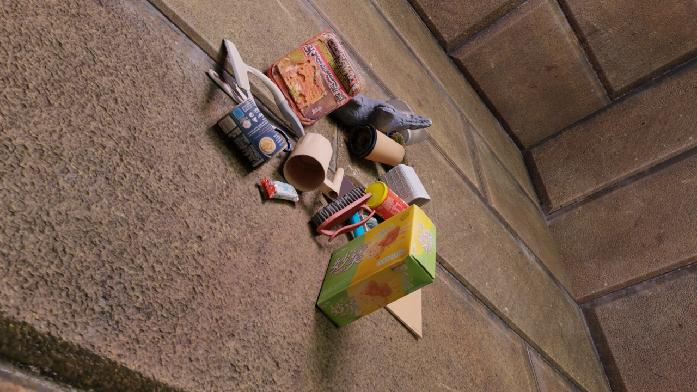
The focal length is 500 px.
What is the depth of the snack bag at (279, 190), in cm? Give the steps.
Edges: (260, 187), (297, 193)
True size across the line of sight ≈ 6.9 cm
Apparent size = √((297 - 260)² + (193 - 187)²) = 37 px
Depth = focal length × true size / apparent size = 500 × 6.9 / 37 = 93.2 cm
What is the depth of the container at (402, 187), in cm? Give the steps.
Edges: (390, 169), (428, 202)
True size across the line of sight ≈ 13.6 cm
Apparent size = √((428 - 390)² + (202 - 169)²) = 50 px
Depth = focal length × true size / apparent size = 500 × 13.6 / 50 = 136.0 cm
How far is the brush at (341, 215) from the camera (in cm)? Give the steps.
Edges: (312, 226), (371, 195)
True size across the line of sight ≈ 13.5 cm
Apparent size = √((371 - 312)² + (226 - 195)²) = 67 px
Depth = focal length × true size / apparent size = 500 × 13.5 / 67 = 100.7 cm
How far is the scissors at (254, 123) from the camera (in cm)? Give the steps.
Edges: (230, 85), (290, 150)
True size across the line of sight ≈ 17.7 cm
Apparent size = √((290 - 230)² + (150 - 85)²) = 88 px
Depth = focal length × true size / apparent size = 500 × 17.7 / 88 = 100.6 cm
